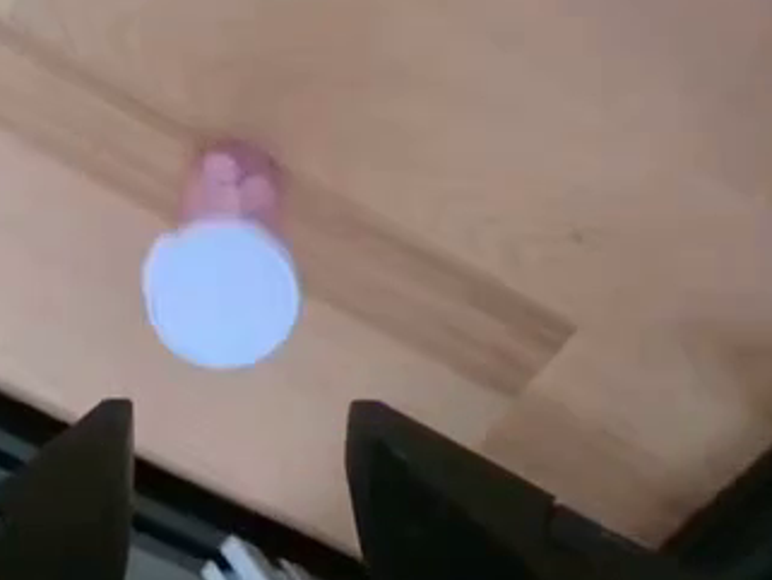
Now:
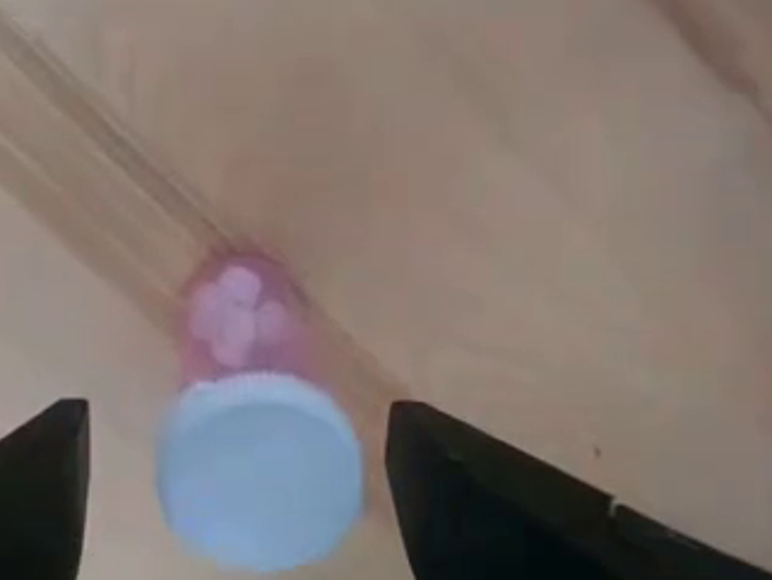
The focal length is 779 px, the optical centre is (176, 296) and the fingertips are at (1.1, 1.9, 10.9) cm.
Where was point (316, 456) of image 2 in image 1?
[255, 269]
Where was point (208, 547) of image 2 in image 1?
[199, 354]
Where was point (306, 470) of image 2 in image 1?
[251, 281]
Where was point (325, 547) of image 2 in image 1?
[280, 341]
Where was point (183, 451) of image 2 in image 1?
[159, 286]
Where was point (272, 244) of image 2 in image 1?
[246, 133]
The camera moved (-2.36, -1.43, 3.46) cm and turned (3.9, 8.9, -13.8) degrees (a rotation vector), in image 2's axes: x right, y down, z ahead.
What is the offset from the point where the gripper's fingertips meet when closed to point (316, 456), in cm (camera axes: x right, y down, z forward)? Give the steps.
Same point in image 1: (255, 269)
Lens distortion: small
Corrected for the turn = (255, 269) rotated by (-3.9, -8.9, 13.8) degrees = (133, 327)
Shift in x = 133 − 316 = -183 px
Pixels from centre = 133 − 176 = -43 px
Depth = (focal length × move right − pixels from centre × move ahead) ÷ shift = (779 × (-2.36) − (-43) × 3.46) ÷ (-183) = (-1838.44 − (-148.78)) ÷ (-183) = -1689.66 ÷ (-183) = 9.2 cm
Right of the camera = (x − centre x) × depth ÷ focal length = (316 − 176) × 9.2 ÷ 779 = 1.7 cm
Down from the camera = (y − centre y) × depth ÷ focal length = (456 − 296) × 9.2 ÷ 779 = 1.9 cm
From the fingertips = (right, down, depth) − fingertips = (1.7, 1.9, 9.2) − (1.1, 1.9, 10.9) = (0.6, 0.0, -1.7) cm
Is that point where the fingertips would close? yes
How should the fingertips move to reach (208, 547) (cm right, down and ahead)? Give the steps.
Same point in image 1: (199, 354)
Lens distortion: small
Corrected for the turn = (199, 354) rotated by (-3.9, -8.9, 13.8) degrees = (57, 397)
Shift in x = 57 − 208 = -151 px
Pixels from centre = 57 − 176 = -119 px
Depth = (focal length × move right − pixels from centre × move ahead) ÷ shift = (779 × (-2.36) − (-119) × 3.46) ÷ (-151) = (-1838.44 − (-411.74)) ÷ (-151) = -1426.7 ÷ (-151) = 9.4 cm
Right of the camera = (x − centre x) × depth ÷ focal length = (208 − 176) × 9.4 ÷ 779 = 0.4 cm
Down from the camera = (y − centre y) × depth ÷ focal length = (547 − 296) × 9.4 ÷ 779 = 3.0 cm
From the fingertips = (right, down, depth) − fingertips = (0.4, 3.0, 9.4) − (1.1, 1.9, 10.9) = (-0.7, 1.1, -1.5) cm
Is that point where the fingertips would close? yes
